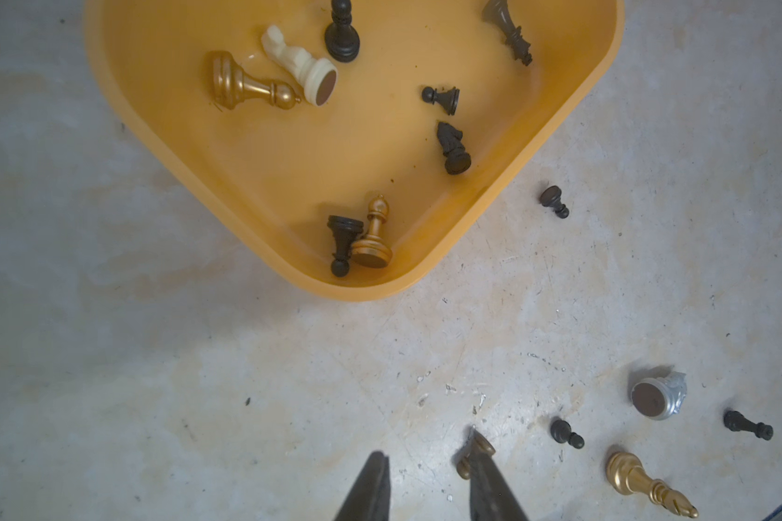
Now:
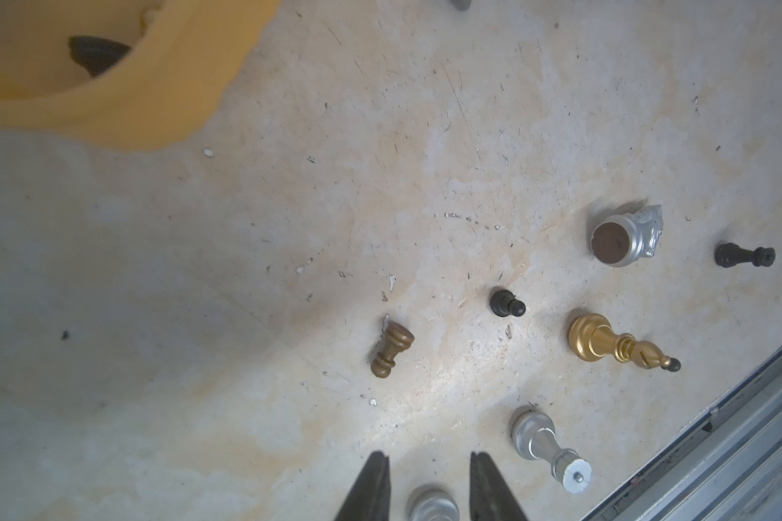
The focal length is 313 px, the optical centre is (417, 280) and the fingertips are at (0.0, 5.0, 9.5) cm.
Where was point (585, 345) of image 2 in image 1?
[622, 480]
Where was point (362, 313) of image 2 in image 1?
[456, 421]
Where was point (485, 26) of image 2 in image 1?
[573, 229]
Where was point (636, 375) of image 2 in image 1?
[657, 512]
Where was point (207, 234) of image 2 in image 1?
[364, 342]
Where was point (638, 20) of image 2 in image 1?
[674, 237]
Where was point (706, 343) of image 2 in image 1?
[715, 493]
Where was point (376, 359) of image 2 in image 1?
[461, 462]
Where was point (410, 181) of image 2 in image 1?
[507, 325]
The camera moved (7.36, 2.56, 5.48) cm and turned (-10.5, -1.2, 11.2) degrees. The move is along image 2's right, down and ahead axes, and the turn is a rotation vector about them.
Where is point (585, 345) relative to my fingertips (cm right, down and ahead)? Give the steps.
Same point in image 1: (622, 480)
Lens distortion: small
Without the rotation = (622, 480) rotated by (10.5, 1.2, -11.2) degrees = (642, 370)
Disparity in x = 642 - 585 = 57 px
Pixels from centre = 642 - 417 = 225 px
Depth = (focal length * move right - pixels from centre * move ahead) / disparity = (313 * 7.36 - 225 * 5.48) / 57 = (2303.68 - 1233) / 57 = 1070.68 / 57 = 18.8 cm
Right of the camera ~ 10.1 cm
Down from the camera ~ 3.6 cm
Offset = (right, down, depth) - fingertips = (10.1, 3.6, 18.8) - (0.0, 5.0, 9.5) = (10.1, -1.4, 9.3) cm
Is that point where the fingertips would close? no
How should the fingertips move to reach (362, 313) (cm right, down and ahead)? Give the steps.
Same point in image 1: (456, 421)
Lens distortion: small
Without the rotation = (456, 421) rotated by (10.5, 1.2, -11.2) degrees = (480, 347)
Disparity in x = 480 - 362 = 118 px
Pixels from centre = 480 - 417 = 63 px
Depth = (focal length * move right - pixels from centre * move ahead) / disparity = (313 * 7.36 - 63 * 5.48) / 118 = (2303.68 - 345.24) / 118 = 1958.44 / 118 = 16.6 cm
Right of the camera = (x - centre x) * depth / focal length = (362 - 417) * 16.6 / 313 = -2.9 cm
Down from the camera = (y - centre y) * depth / focal length = (313 - 280) * 16.6 / 313 = 1.8 cm
Offset = (right, down, depth) - fingertips = (-2.9, 1.8, 16.6) - (0.0, 5.0, 9.5) = (-2.9, -3.2, 7.1) cm
Is that point where the fingertips would close? no
